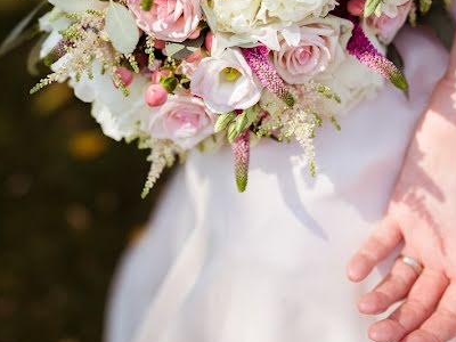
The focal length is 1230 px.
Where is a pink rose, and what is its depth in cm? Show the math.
Pixel: (309, 49)
Opposite edges: (278, 73), (347, 22)
Size in pixels = sqrt((347 - 278)**2 + (73 - 22)**2) = 86 px
Actual size ~ 5.4 cm
Depth = focal length * actual size / size in pixels = 1230 * 5.4 / 86 = 77.2 cm
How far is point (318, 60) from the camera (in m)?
0.776
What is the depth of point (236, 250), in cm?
87.0
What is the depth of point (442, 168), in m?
0.839
